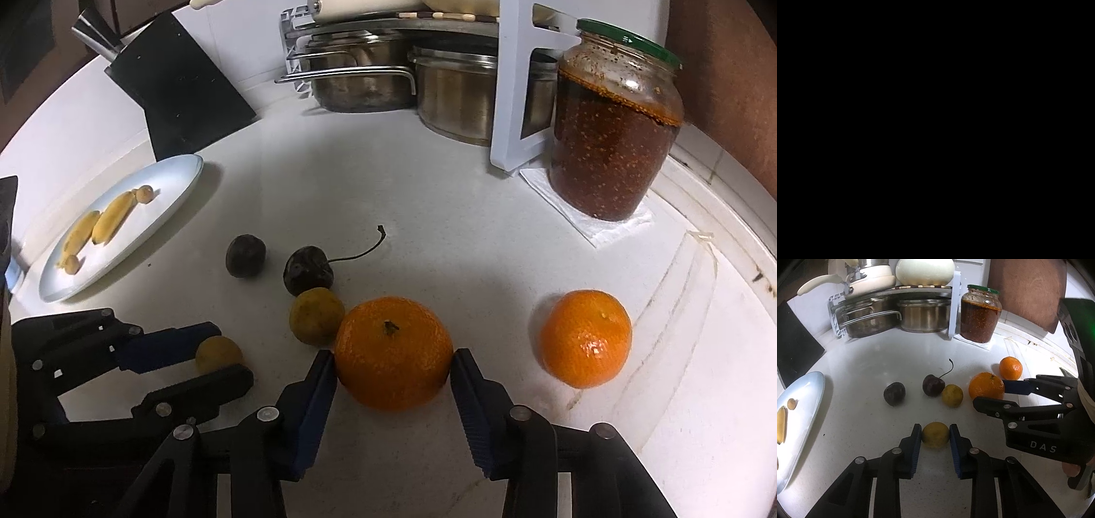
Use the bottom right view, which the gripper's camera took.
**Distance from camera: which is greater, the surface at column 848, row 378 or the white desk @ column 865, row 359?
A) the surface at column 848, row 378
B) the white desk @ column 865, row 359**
B

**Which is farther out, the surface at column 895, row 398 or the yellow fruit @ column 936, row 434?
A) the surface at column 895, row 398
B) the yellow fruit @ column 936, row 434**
A

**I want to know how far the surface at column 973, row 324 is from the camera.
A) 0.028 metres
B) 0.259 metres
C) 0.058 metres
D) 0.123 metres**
B

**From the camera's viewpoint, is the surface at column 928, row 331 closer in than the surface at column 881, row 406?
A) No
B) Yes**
A

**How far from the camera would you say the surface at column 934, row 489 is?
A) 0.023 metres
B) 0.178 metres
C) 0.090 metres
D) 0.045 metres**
C

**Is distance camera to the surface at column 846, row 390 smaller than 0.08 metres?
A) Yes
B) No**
B

